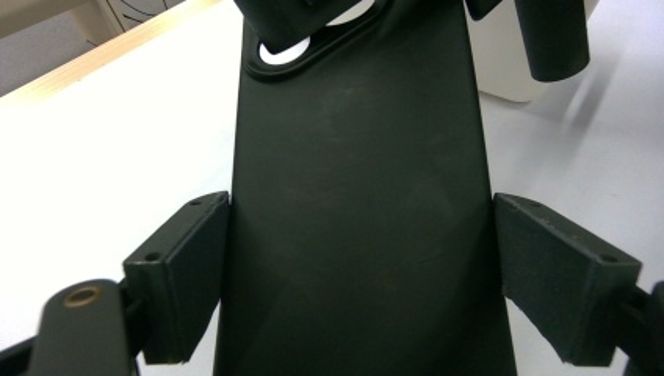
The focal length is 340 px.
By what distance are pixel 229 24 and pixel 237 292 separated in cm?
38.4

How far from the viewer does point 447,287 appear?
0.085 m

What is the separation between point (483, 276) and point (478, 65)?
0.221 metres

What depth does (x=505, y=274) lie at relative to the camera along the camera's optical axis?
8.6 centimetres

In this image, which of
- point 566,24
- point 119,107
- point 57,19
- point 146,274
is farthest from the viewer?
point 57,19

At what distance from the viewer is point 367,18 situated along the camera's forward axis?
0.101 m

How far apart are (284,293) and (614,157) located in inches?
10.12

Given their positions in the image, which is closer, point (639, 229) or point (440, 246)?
point (440, 246)

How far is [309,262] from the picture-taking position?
3.48 inches

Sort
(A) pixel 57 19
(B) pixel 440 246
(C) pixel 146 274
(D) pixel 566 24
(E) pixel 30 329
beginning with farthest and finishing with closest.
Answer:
(A) pixel 57 19 > (E) pixel 30 329 > (D) pixel 566 24 > (B) pixel 440 246 > (C) pixel 146 274

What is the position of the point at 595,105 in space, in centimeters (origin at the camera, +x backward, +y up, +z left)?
(-26.4, 6.5, -20.7)

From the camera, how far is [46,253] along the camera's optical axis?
0.218 meters

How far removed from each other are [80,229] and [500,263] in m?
0.256

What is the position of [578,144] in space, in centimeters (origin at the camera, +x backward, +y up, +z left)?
(-24.1, 3.1, -17.6)

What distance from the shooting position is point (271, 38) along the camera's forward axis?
0.350 ft

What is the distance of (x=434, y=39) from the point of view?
0.099 metres

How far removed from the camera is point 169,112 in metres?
0.299

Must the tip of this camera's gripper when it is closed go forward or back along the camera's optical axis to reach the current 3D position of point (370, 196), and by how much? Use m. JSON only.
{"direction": "back", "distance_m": 0.022}

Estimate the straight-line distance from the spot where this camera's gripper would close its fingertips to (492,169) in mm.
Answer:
157

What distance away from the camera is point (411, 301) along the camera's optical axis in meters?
0.084

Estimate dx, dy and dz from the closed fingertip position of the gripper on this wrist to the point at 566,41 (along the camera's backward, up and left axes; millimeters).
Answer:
(-58, 82, -109)

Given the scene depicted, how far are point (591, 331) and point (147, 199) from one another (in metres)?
0.252

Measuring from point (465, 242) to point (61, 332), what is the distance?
0.083 metres

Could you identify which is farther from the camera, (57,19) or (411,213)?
(57,19)

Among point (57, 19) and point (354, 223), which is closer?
point (354, 223)

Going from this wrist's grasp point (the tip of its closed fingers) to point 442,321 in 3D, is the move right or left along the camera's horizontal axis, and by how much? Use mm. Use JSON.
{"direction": "right", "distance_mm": 17}

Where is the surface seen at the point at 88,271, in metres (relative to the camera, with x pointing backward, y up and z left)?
(-0.208, -0.051, 0.150)
